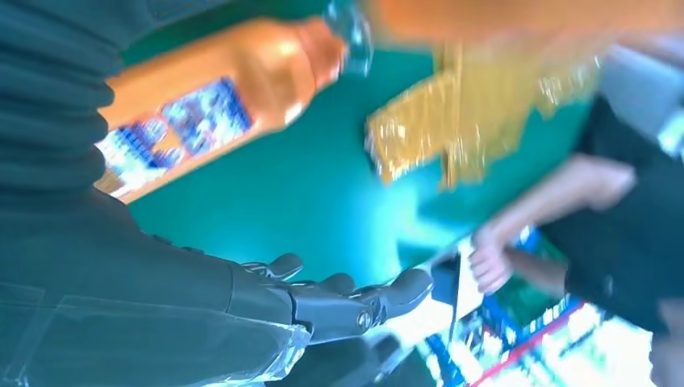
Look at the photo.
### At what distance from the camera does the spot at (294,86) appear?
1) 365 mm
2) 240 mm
2)

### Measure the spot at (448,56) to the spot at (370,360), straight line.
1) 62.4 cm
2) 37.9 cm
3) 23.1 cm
1)

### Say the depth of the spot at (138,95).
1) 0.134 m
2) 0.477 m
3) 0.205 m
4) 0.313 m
3)

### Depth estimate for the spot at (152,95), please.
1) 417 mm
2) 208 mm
2)

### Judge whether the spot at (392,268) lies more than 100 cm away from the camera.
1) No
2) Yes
1)

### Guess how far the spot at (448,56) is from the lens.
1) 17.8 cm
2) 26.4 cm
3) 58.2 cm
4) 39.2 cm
4)

